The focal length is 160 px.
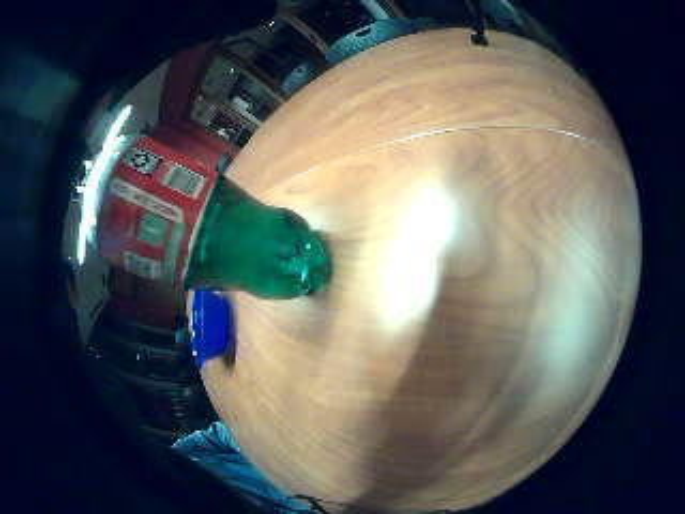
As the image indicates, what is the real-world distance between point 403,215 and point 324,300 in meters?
0.08

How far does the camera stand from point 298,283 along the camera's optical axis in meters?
0.10

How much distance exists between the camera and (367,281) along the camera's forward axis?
96 millimetres

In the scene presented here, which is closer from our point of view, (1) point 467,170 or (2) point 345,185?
(1) point 467,170

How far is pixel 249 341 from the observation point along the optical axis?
161 mm

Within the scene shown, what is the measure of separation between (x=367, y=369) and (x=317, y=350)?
0.04 meters

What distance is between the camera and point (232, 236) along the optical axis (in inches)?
2.73

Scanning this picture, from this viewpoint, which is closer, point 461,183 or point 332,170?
point 461,183

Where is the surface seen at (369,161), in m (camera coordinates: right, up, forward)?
(0.018, 0.072, 0.125)

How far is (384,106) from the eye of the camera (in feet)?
0.47

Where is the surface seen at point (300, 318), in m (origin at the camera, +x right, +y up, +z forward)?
(-0.037, -0.056, 0.119)

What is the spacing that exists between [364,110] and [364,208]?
6.07 inches

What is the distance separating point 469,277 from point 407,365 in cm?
5.3

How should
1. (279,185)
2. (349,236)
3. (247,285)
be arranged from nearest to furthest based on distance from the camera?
1. (247,285)
2. (349,236)
3. (279,185)

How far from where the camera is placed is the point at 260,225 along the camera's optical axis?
0.268 ft

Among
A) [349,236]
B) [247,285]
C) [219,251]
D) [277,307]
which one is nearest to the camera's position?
[219,251]

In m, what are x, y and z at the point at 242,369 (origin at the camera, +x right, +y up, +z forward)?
(-0.143, -0.167, 0.160)

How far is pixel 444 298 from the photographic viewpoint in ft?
0.22

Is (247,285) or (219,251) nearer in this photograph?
(219,251)

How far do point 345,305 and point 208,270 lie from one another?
0.264 feet

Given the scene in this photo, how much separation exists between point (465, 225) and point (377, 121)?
0.14m

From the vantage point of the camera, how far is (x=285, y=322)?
12.9 centimetres

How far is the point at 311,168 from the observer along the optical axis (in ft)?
0.59
